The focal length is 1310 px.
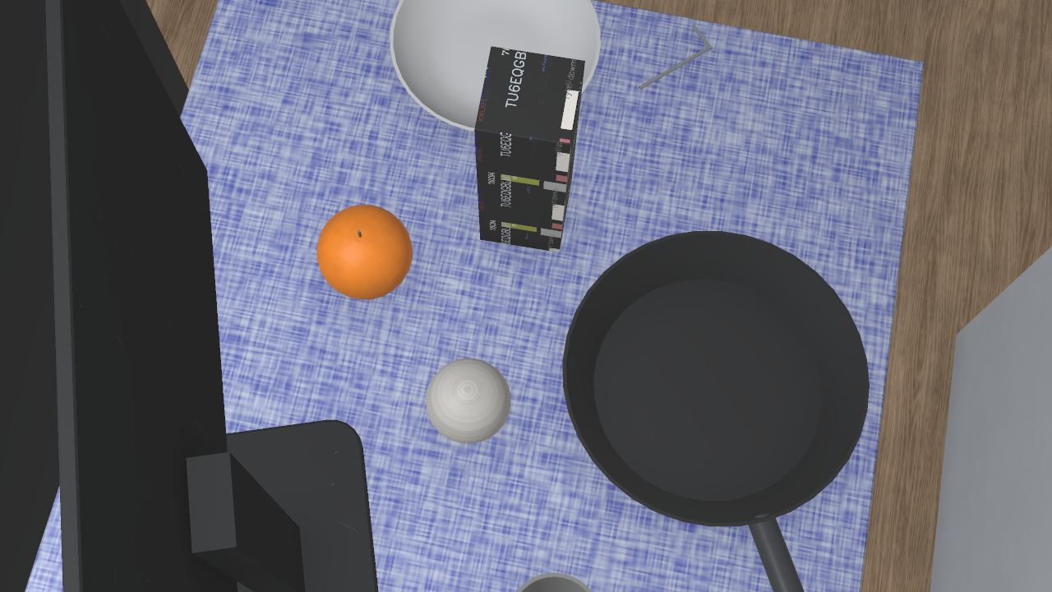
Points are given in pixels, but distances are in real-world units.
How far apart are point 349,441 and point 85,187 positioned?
0.453 metres

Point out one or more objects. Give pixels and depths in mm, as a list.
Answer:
- bowl [463,39]: 1161 mm
- box [526,146]: 919 mm

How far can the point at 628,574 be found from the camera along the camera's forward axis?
101.4 centimetres

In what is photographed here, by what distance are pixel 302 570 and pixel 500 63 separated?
0.408 meters

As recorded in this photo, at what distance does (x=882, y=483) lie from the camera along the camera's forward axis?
172.8 centimetres

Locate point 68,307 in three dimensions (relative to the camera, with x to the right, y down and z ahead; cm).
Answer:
(-20.0, 0.5, 57.2)

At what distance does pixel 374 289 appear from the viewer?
103.9 centimetres

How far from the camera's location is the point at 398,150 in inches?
44.46

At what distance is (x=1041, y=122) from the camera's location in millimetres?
1906

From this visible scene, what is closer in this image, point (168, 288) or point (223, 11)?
point (168, 288)

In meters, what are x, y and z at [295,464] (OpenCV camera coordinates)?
(-0.181, 0.133, 1.028)

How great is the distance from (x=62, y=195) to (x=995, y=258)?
1.518m

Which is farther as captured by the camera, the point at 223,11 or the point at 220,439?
the point at 223,11

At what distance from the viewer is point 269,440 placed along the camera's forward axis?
1.034 meters

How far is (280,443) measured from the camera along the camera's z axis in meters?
1.033

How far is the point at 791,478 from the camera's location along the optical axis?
3.370 feet

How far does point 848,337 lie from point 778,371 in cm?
6.3

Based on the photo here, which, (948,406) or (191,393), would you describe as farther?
(948,406)
